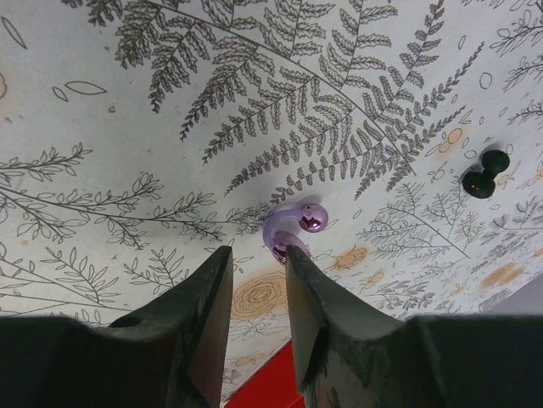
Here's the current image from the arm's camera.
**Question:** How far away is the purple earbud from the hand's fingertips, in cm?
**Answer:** 3.0 cm

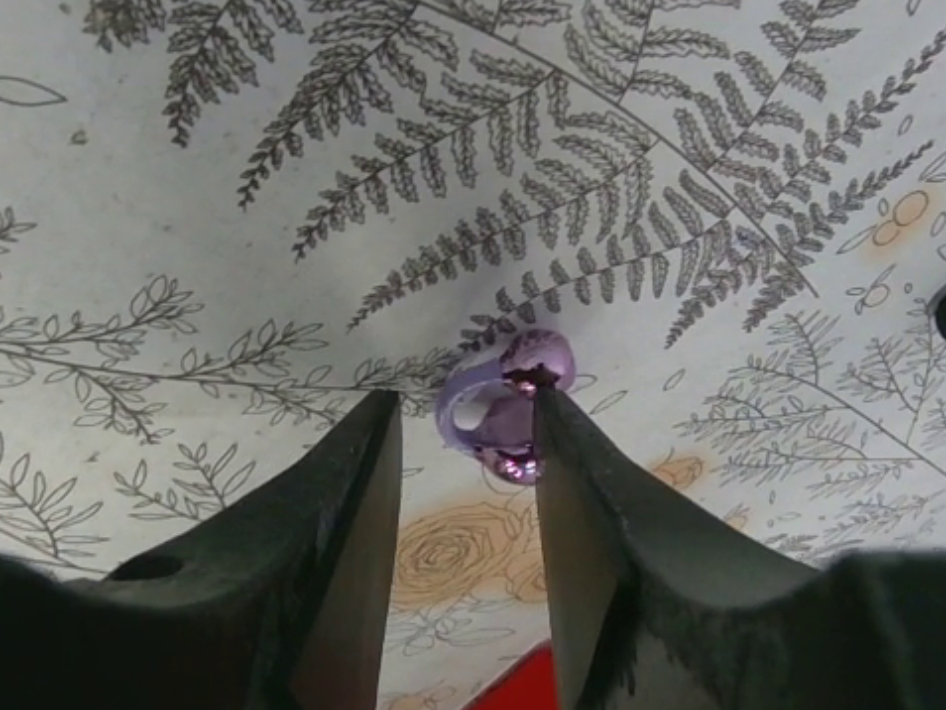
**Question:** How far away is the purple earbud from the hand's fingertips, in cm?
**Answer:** 1.6 cm

